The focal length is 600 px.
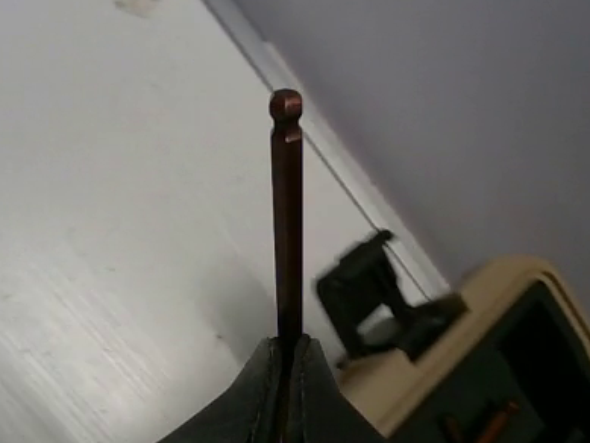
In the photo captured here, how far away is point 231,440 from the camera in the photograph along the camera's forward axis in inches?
3.22

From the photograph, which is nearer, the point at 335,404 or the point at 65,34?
the point at 335,404

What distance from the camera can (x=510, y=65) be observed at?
391 millimetres

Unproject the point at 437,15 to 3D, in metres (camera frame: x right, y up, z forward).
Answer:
(0.096, 0.136, 0.409)

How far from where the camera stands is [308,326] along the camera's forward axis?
0.46 m

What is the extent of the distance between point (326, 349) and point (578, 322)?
7.42 inches

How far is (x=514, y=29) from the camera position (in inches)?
14.80

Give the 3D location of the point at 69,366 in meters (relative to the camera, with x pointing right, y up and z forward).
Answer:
(-0.146, -0.094, 0.379)

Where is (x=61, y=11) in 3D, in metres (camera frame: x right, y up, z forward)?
(-0.169, 0.151, 0.452)

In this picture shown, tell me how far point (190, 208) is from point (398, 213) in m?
0.19

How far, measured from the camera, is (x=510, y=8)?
37.2cm

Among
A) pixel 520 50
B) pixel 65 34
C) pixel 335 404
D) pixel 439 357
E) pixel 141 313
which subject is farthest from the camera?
pixel 65 34

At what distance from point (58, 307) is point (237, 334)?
12.4 cm

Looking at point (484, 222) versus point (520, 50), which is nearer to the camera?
point (520, 50)

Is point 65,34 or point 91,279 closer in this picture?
point 91,279

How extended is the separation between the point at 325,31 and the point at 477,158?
6.16 inches

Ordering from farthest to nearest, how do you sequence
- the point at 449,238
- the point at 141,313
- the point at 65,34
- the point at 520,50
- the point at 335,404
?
the point at 449,238 → the point at 65,34 → the point at 141,313 → the point at 520,50 → the point at 335,404

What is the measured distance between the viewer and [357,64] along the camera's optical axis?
0.48 metres

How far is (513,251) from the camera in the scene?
46.9 centimetres

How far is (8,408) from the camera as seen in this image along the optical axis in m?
0.36

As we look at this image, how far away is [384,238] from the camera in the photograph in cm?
32.5

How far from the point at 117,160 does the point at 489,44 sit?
26.6 centimetres

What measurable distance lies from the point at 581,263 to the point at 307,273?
20.7 centimetres
